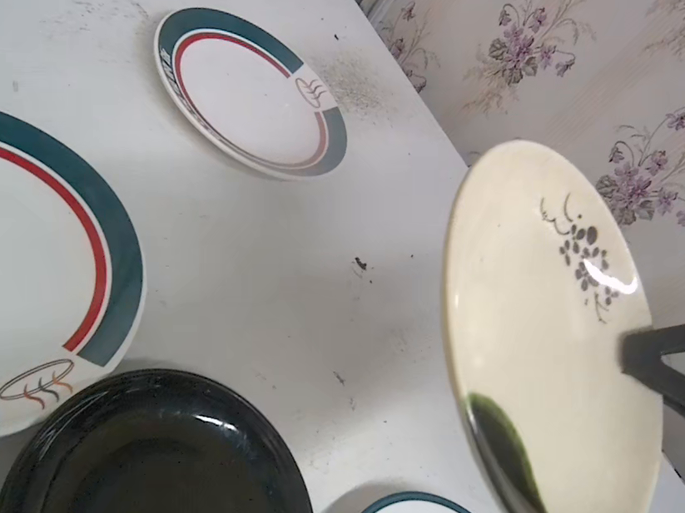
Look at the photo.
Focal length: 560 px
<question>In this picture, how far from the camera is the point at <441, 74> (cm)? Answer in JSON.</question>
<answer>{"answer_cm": 78.4}</answer>
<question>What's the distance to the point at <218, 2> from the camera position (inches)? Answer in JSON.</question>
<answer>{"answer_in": 21.8}</answer>
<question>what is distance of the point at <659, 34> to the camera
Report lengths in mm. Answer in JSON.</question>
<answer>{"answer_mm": 622}</answer>
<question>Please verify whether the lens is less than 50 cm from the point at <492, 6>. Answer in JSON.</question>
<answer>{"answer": false}</answer>
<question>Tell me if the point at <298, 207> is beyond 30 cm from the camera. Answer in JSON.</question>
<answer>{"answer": true}</answer>
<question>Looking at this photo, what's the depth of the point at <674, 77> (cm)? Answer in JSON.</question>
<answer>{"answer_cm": 61.8}</answer>
